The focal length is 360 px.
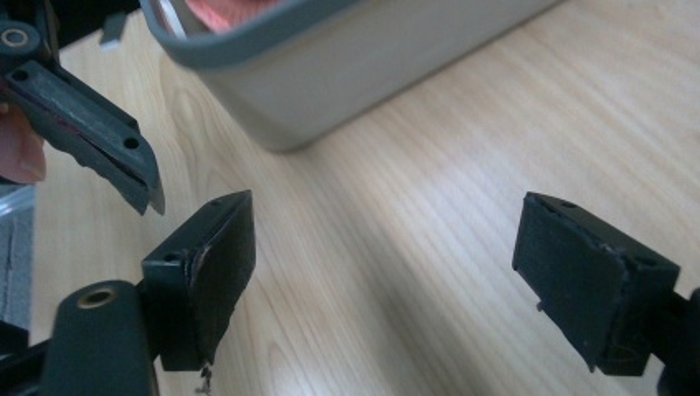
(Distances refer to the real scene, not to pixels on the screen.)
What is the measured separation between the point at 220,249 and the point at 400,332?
109 millimetres

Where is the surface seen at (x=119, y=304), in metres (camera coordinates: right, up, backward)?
(-0.037, -0.017, -0.057)

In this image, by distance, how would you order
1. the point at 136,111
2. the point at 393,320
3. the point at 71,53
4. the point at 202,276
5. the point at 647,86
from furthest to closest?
the point at 71,53
the point at 136,111
the point at 647,86
the point at 393,320
the point at 202,276

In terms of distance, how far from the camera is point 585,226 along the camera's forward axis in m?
0.072

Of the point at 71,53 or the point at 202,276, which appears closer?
the point at 202,276

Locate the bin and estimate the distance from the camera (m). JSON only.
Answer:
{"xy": [345, 75], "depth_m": 0.190}

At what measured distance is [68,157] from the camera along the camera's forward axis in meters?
0.266

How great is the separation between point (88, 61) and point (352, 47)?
29.4 cm

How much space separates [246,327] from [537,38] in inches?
9.44

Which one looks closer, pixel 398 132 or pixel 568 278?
pixel 568 278

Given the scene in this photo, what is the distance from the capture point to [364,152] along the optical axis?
0.210 meters

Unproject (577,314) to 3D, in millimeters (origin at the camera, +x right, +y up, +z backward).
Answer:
(46, -24, -72)

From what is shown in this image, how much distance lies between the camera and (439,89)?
0.724 feet

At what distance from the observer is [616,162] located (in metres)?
0.174

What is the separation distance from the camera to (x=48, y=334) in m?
0.198

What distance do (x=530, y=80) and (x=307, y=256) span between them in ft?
0.538

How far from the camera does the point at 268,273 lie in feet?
0.612

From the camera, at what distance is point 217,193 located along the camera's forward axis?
0.723 ft
